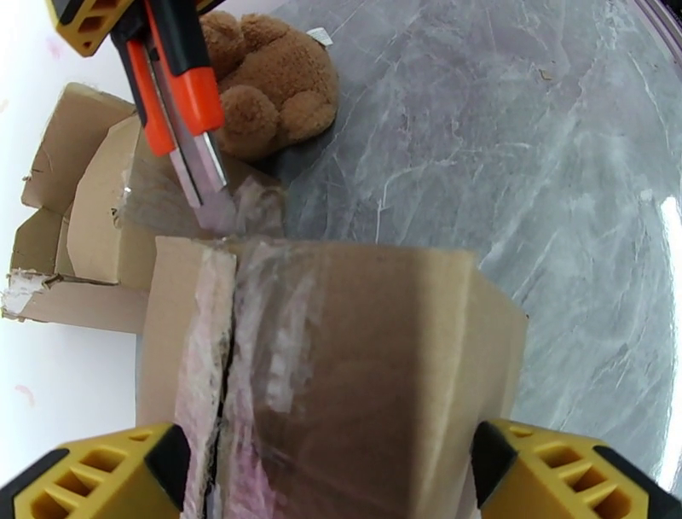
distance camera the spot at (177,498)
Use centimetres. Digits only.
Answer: 7.7
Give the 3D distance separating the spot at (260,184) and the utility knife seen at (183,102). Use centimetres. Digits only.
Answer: 22.9
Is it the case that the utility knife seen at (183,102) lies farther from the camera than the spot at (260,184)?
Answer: nope
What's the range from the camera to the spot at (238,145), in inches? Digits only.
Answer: 10.2
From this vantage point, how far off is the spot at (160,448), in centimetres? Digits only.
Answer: 7.4
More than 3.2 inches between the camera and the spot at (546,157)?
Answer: yep
